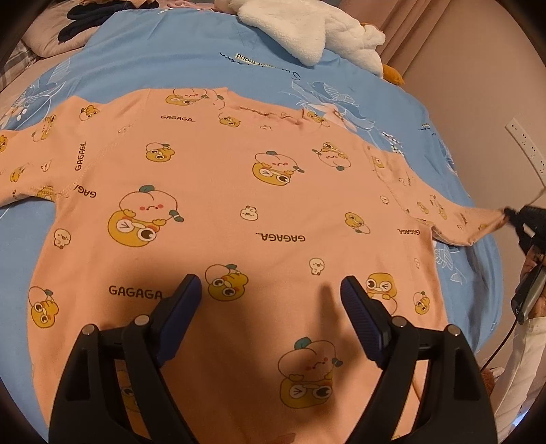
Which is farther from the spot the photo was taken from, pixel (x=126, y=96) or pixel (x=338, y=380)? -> pixel (x=126, y=96)
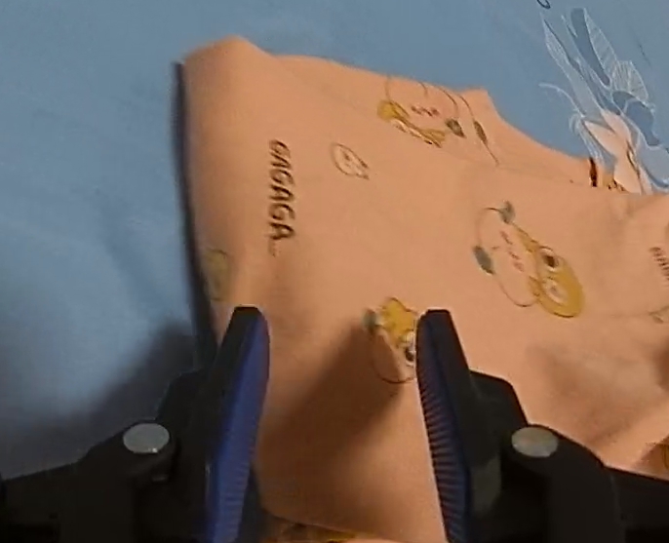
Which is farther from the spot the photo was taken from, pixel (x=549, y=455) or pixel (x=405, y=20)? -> pixel (x=405, y=20)
